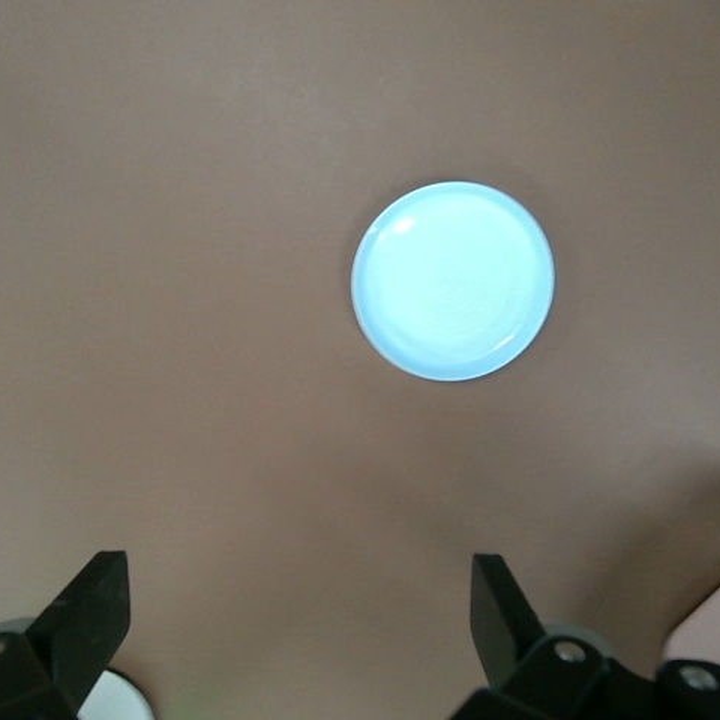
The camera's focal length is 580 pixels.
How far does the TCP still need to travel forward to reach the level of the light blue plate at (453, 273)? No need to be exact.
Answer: 0.40 m
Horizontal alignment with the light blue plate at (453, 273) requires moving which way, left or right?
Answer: right
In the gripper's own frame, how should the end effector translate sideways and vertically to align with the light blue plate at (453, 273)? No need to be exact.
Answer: right by 0.12 m; up by 0.12 m
